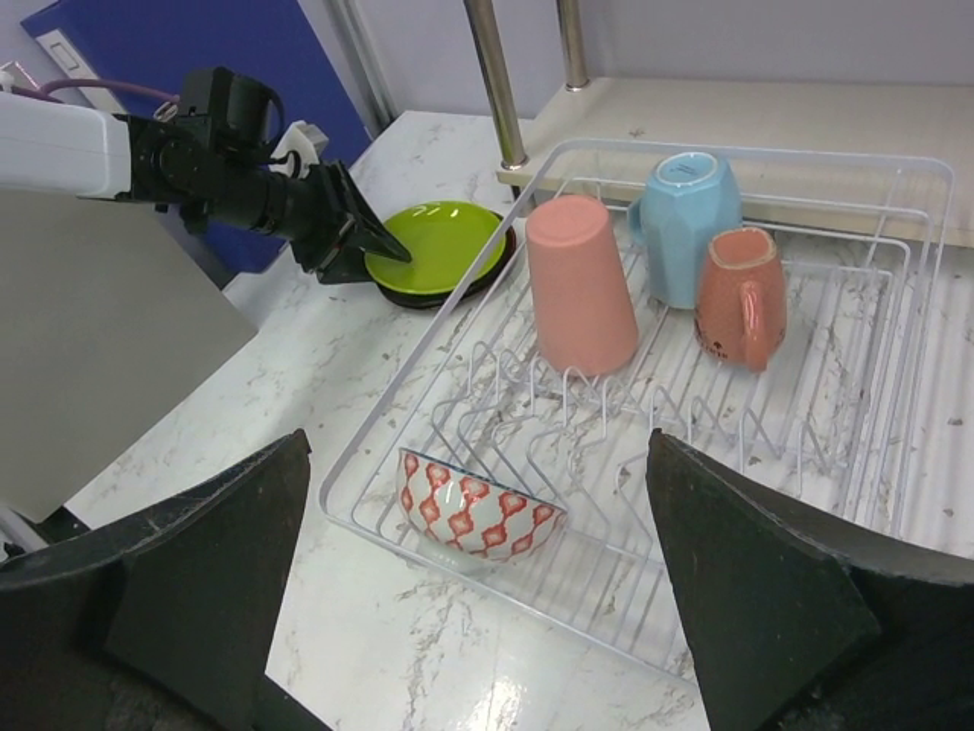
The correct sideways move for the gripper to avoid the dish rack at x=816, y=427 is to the left.
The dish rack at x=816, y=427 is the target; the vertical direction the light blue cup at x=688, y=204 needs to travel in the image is down.
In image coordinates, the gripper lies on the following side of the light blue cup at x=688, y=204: left.
